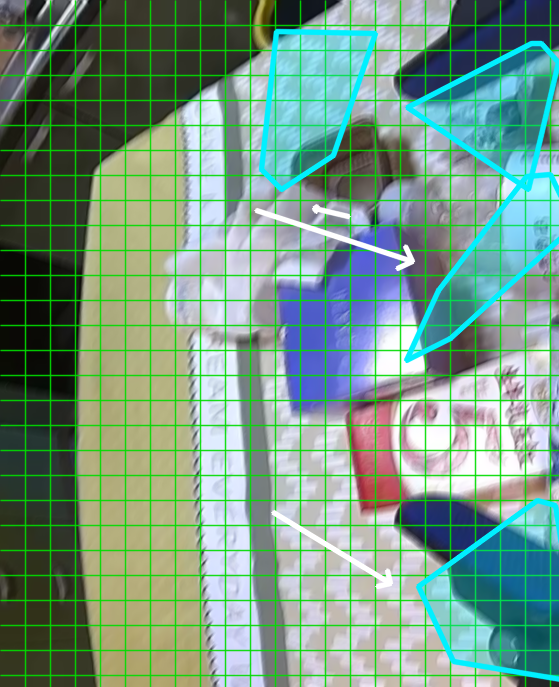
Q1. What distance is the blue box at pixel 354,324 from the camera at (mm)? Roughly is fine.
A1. 231 millimeters

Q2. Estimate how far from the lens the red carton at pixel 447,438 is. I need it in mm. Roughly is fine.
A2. 208 millimeters

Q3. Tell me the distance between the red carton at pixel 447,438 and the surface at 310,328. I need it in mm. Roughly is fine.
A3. 86 millimeters

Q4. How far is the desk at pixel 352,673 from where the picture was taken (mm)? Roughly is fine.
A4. 245 millimeters

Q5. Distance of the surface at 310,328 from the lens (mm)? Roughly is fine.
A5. 246 millimeters

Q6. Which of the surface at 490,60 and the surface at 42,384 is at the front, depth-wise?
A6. the surface at 490,60

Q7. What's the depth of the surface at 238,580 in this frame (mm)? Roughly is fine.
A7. 314 millimeters

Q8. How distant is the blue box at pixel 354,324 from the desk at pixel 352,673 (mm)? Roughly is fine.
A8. 207 millimeters

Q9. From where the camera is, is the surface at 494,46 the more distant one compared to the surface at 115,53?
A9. no

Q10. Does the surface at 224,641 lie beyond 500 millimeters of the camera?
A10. no

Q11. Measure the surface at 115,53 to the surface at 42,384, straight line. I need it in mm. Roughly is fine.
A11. 1191 millimeters

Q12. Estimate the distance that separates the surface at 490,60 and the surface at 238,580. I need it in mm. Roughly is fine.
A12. 329 millimeters

